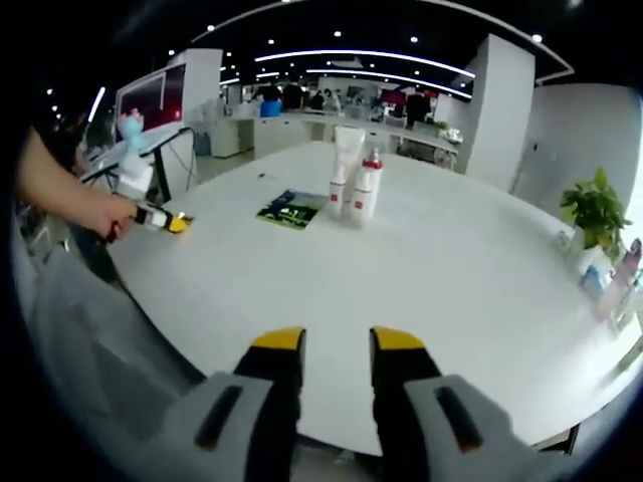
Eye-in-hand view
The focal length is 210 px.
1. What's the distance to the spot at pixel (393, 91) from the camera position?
391.2 centimetres
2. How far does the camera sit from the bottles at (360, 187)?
37.7 centimetres
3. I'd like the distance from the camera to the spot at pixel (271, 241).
36.3 centimetres
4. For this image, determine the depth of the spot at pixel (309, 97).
465.0 centimetres
